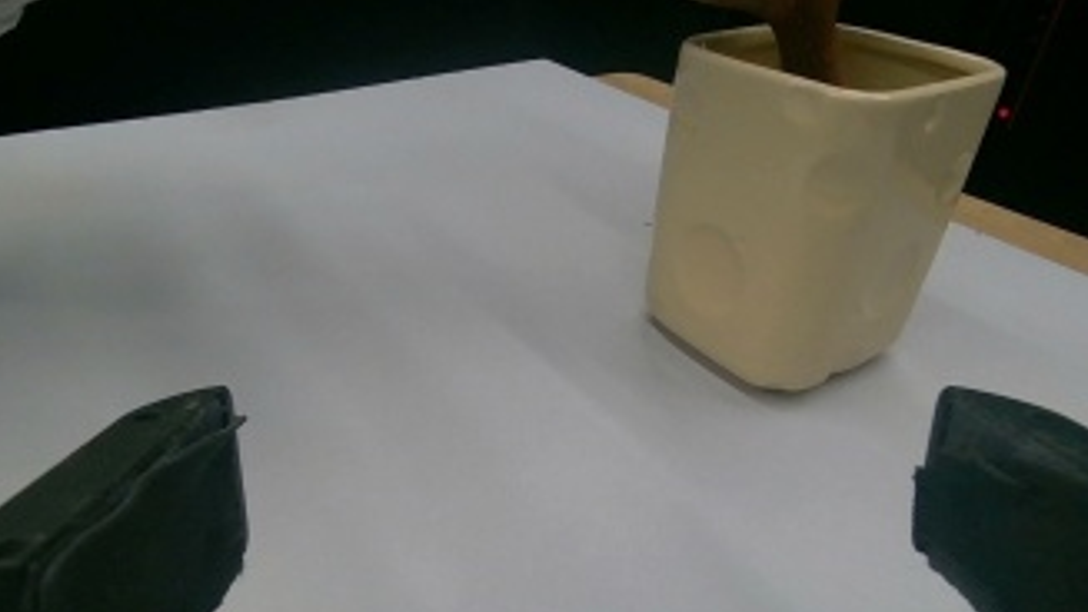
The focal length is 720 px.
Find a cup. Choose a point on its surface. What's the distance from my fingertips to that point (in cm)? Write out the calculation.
Where the fingertips would meet: pixel (574, 421), depth: about 11.2 cm
Cup: pixel (813, 201), depth: about 21.4 cm
Forward = object depth - fingertip depth = 21.4 - 11.2 = 10.2 cm
Right of the fingertips: about 7.9 cm
Down from the fingertips: about -5.8 cm
Straight-line distance = sqrt(forward^2 + right^2 + down^2) = sqrt(10.2^2 + 7.9^2 + (-5.8)^2) = 14.1 cm
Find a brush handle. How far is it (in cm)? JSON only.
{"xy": [810, 18], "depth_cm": 23.1}
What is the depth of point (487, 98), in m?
0.538
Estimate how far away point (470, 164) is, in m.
0.437
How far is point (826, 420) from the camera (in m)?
0.254
